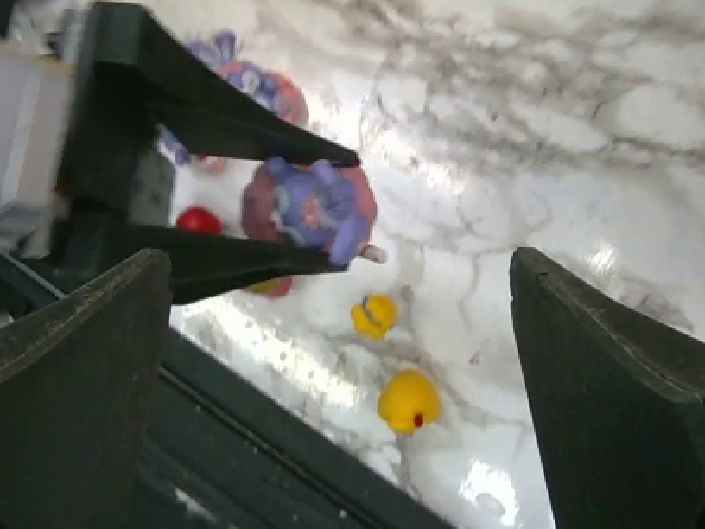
1. how far forward must the claw go to be level with the purple toy @ [317, 206]
Roughly is fine.
8 cm.
2. Relative to the gripper, is the purple toy @ [317, 206] on the left? Answer yes or no.
Yes.
